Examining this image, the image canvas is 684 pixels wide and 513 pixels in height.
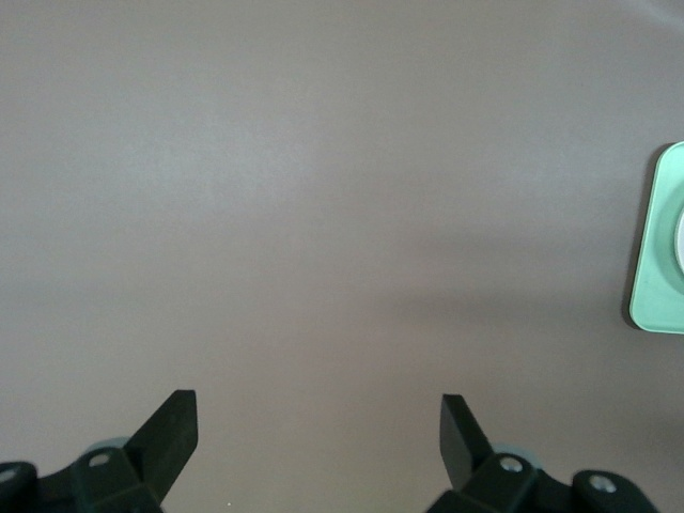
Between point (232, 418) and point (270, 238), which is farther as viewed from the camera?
point (232, 418)

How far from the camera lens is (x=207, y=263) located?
59.2 centimetres

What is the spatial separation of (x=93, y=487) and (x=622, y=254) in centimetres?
66.8

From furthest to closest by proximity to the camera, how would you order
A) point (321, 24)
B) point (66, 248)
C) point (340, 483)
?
point (340, 483), point (66, 248), point (321, 24)

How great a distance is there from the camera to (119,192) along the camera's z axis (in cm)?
58.0

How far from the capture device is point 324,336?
0.605 meters

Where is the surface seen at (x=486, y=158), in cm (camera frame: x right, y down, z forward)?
(19.4, -14.1, 56.7)

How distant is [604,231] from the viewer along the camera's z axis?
57.8 centimetres

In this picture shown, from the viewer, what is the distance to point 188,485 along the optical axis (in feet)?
2.109

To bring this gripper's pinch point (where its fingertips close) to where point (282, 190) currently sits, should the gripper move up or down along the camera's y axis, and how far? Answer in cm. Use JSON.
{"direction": "up", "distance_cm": 16.0}

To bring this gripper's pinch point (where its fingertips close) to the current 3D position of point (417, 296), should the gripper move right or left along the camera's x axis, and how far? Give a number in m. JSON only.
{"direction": "right", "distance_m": 0.114}

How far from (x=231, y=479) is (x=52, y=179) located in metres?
0.516

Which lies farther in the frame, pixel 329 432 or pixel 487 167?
pixel 329 432

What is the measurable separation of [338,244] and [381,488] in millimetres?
386

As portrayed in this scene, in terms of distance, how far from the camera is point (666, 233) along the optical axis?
572 mm

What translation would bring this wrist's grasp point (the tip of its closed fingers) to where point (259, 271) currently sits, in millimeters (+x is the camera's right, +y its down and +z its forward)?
(-113, -47, 429)

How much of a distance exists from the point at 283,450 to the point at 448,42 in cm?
63.1

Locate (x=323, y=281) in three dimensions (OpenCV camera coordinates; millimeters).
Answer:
(-31, 29, 594)

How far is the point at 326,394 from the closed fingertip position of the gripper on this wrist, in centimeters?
47.4

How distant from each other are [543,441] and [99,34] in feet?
2.813

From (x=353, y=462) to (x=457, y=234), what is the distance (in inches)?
14.91

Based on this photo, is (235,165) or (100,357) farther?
(100,357)

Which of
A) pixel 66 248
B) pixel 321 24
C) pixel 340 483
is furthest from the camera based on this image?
pixel 340 483

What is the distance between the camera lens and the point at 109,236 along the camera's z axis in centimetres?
58.9

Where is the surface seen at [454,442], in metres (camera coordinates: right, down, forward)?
(0.035, 0.058, 0.130)

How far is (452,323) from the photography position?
0.600 metres

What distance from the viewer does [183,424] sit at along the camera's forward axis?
0.138 meters
